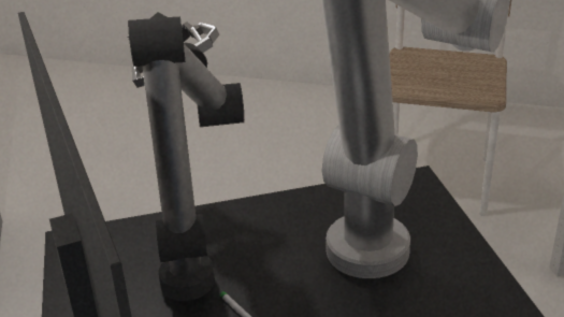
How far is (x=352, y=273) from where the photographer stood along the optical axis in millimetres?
1154

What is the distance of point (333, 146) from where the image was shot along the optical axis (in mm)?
1092

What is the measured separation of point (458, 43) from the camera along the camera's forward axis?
1.157 metres

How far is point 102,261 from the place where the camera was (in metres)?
0.605

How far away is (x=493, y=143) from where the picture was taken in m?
2.465

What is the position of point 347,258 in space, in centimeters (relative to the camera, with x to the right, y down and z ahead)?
(10.3, 15.6, 114.9)

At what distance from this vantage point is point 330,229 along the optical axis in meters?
1.210

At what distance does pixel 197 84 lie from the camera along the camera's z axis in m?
1.058

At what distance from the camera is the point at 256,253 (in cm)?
122.3

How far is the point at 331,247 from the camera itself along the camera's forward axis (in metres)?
1.174

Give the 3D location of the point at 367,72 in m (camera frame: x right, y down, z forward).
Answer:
(0.112, -0.112, 0.948)

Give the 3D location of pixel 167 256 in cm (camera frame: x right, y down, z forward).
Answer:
(-16.6, 14.2, 109.4)
